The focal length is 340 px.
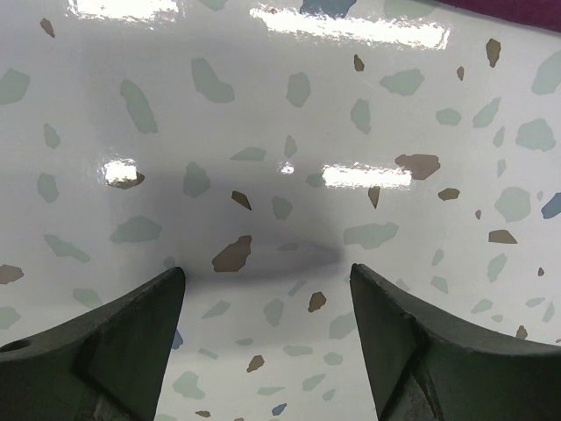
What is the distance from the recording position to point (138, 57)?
0.374ft

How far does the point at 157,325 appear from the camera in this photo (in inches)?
4.56

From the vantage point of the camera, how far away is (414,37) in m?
0.124

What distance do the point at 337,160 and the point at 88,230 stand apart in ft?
0.343

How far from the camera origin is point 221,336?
169mm

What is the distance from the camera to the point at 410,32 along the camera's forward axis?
0.123m

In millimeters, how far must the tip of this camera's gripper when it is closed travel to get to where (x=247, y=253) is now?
12

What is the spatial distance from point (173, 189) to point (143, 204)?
1.4 cm

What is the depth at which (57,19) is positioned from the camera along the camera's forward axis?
0.107 meters

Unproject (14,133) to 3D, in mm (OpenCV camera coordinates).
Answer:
(-95, -28, 118)

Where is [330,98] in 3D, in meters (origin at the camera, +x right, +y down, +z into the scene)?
(0.017, -0.043, 0.129)

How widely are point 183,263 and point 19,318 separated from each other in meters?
0.076

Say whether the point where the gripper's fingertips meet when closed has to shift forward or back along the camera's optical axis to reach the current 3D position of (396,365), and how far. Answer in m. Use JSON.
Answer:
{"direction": "back", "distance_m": 0.056}

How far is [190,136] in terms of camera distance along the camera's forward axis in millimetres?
127

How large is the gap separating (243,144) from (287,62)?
0.110 feet

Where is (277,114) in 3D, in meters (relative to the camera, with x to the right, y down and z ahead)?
(-0.003, -0.037, 0.129)

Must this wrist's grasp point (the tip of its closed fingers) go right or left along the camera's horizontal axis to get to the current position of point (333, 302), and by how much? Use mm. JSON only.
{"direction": "right", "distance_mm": 32}

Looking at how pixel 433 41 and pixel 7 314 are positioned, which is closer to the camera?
pixel 433 41

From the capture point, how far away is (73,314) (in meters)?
0.151

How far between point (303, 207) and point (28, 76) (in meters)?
0.108

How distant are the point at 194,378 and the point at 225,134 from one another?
0.129 metres

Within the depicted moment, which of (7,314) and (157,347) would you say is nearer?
(157,347)

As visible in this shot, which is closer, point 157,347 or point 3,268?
point 157,347

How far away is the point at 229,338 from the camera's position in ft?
0.559

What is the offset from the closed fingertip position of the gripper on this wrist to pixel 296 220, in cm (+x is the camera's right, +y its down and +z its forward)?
(1.3, -2.1, 0.0)
